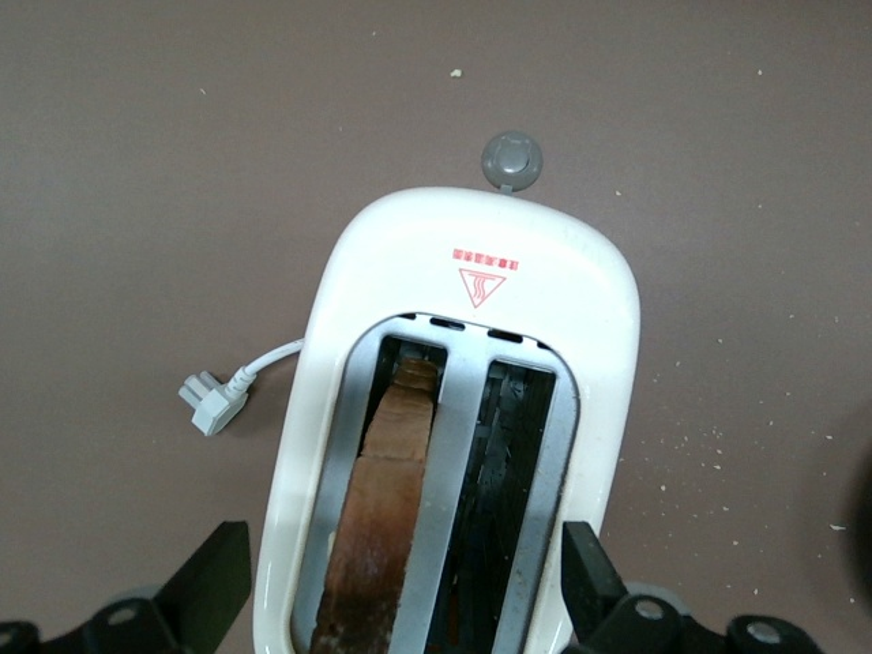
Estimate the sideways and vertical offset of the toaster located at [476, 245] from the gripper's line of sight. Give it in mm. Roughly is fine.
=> 23 mm to the right, 91 mm up
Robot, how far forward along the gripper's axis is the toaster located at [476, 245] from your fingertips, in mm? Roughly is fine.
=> 35 mm
